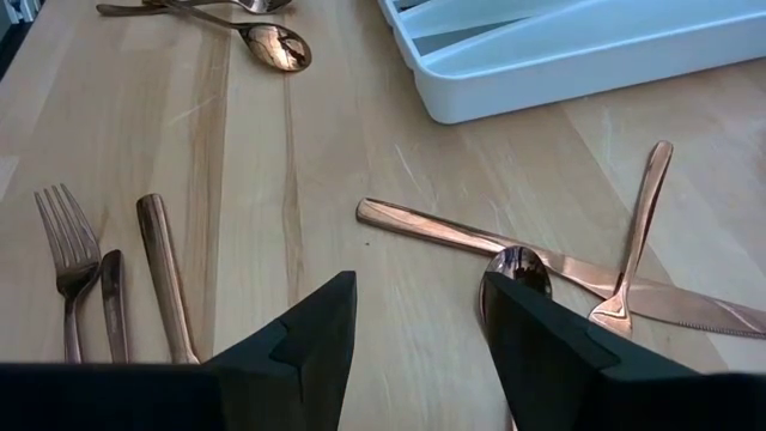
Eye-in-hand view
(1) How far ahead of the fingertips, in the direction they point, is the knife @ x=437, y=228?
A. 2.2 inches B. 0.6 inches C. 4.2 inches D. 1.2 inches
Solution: C. 4.2 inches
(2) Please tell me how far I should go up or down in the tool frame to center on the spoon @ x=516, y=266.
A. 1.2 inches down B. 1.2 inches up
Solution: A. 1.2 inches down
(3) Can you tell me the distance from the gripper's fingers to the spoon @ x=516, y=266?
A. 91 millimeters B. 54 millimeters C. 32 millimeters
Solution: A. 91 millimeters
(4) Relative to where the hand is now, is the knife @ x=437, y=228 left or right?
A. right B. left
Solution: A. right
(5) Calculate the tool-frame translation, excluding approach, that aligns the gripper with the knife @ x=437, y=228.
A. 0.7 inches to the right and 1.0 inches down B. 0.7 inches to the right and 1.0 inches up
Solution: A. 0.7 inches to the right and 1.0 inches down
